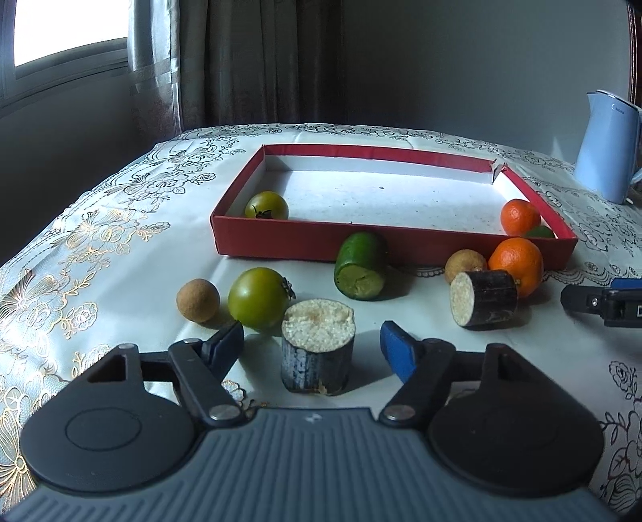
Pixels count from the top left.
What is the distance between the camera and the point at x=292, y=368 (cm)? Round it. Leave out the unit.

12

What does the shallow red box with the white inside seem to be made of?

It seems to be made of cardboard.

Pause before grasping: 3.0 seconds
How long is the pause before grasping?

The pause before grasping is 3.0 seconds.

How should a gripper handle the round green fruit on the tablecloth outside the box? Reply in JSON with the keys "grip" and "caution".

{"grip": "close gently around its sides", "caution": "avoid squeezing hard, as it could bruise or roll away"}

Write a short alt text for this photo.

A black gripper faces assorted produce and a shallow red box on a patterned tablecloth.

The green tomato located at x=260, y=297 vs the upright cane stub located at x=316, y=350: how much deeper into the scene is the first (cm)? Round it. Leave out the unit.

3

